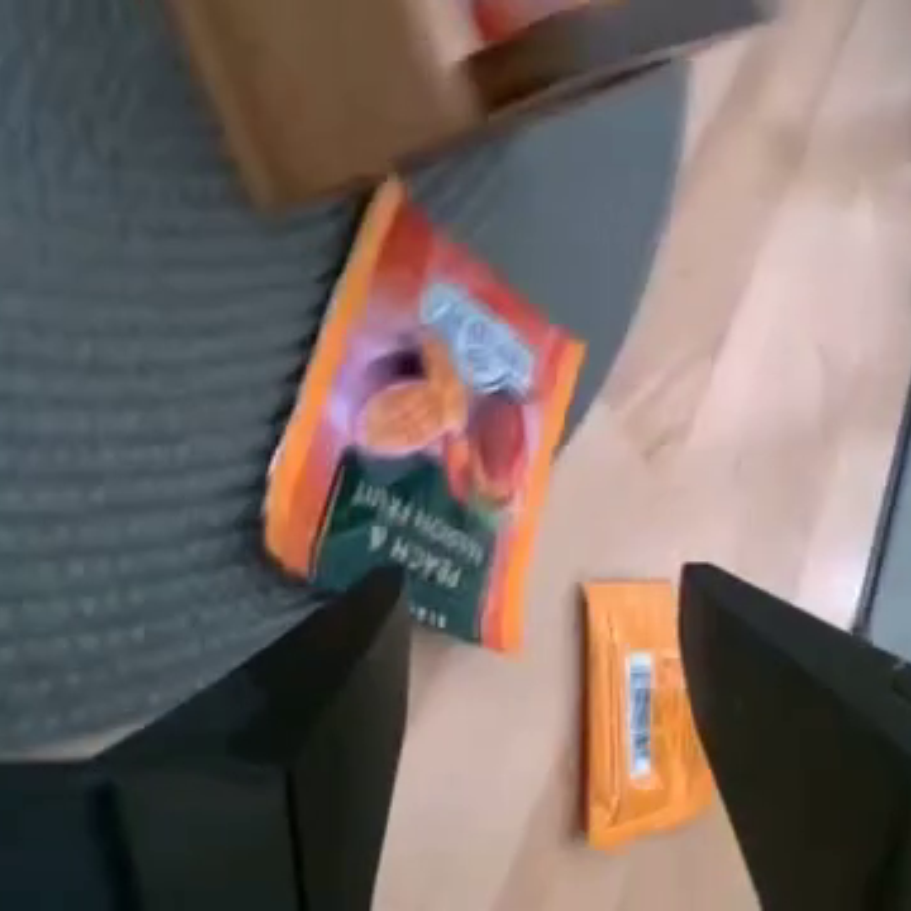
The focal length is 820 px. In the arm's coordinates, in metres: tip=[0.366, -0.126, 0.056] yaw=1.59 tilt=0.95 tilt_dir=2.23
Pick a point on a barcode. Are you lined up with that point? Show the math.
Barcode: at (638, 661)
Going straight down, the gripper lands at: (297, 605)
Offset right in the image: about 0.105 m
Offset up in the image: about -0.016 m
Image right, in the arm's axes = (cos(yaw), sin(yaw)) = (cos(1.59), sin(1.59)) = (-0.019, 1.000)
Image up, in the arm's axes = (-sin(yaw), cos(yaw)) = (-1.000, -0.019)
Move = offset right * image right + offset up * image up = 0.105 * (-0.019, 1.000) + (-0.016) * (-1.000, -0.019) = (0.014, 0.105) m
Target = tip + move = (0.366, -0.126) + (0.014, 0.105) = (0.380, -0.021) m
Distance to move = sqrt(0.014^2 + 0.105^2) = 0.106 m
Lined up (within 0.02 m)? 0.106 >= 0.02, so no
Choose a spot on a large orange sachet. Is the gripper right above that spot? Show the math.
Large orange sachet: at (426, 426)
Going straight down, the gripper lands at: (297, 605)
Offset right in the image: about 0.021 m
Offset up in the image: about 0.034 m
Image right, in the arm's axes = (cos(yaw), sin(yaw)) = (cos(1.59), sin(1.59)) = (-0.019, 1.000)
Image up, in the arm's axes = (-sin(yaw), cos(yaw)) = (-1.000, -0.019)
Move = offset right * image right + offset up * image up = 0.021 * (-0.019, 1.000) + 0.034 * (-1.000, -0.019) = (-0.034, 0.020) m
Target = tip + move = (0.366, -0.126) + (-0.034, 0.020) = (0.332, -0.106) m
Distance to move = sqrt((-0.034)^2 + 0.020^2) = 0.039 m
Lined up (within 0.02 m)? 0.039 >= 0.02, so no
